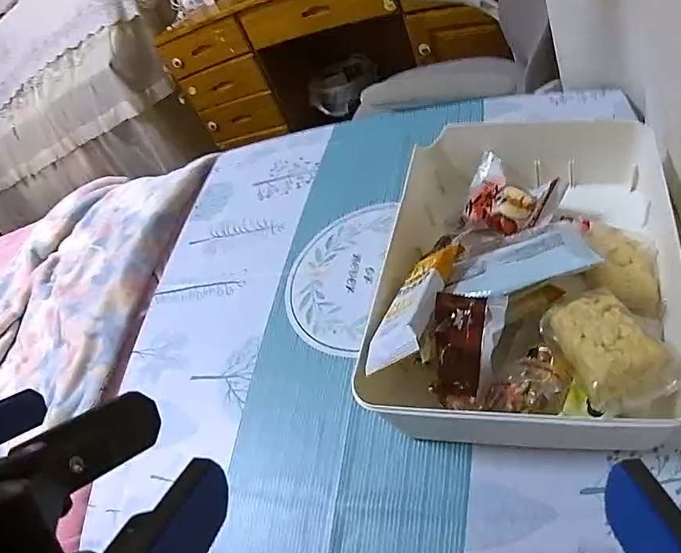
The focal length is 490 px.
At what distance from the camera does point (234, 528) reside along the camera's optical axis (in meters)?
0.393

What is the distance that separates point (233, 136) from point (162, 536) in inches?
70.85

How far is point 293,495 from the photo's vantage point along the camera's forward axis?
394 mm

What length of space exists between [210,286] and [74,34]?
60.35 inches

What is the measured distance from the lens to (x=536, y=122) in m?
0.448

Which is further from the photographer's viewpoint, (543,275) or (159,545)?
(543,275)

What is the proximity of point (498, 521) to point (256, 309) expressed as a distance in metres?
0.348

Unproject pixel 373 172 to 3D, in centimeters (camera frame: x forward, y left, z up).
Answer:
(62.5, -4.1, 13.7)

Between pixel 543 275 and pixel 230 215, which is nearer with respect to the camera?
pixel 543 275

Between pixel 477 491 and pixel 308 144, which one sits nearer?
pixel 477 491

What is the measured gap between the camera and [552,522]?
0.986 ft

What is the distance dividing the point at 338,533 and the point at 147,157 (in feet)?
5.572

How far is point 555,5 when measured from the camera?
1.768 ft

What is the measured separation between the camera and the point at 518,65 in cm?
102.6

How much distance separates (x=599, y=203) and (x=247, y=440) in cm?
43.9

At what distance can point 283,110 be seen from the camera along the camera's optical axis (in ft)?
5.368

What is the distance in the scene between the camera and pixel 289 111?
166.3cm

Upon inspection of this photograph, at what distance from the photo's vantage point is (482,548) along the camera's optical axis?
1.014ft

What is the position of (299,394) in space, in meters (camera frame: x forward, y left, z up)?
(0.457, 0.041, -0.113)

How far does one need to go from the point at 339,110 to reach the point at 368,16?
52.1 centimetres

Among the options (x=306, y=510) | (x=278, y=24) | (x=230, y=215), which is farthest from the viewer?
(x=278, y=24)

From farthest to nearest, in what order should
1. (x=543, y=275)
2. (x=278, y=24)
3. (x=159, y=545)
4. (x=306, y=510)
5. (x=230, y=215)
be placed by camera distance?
(x=278, y=24) > (x=230, y=215) > (x=306, y=510) > (x=543, y=275) > (x=159, y=545)

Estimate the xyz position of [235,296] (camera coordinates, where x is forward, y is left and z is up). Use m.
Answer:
(0.576, 0.128, -0.022)
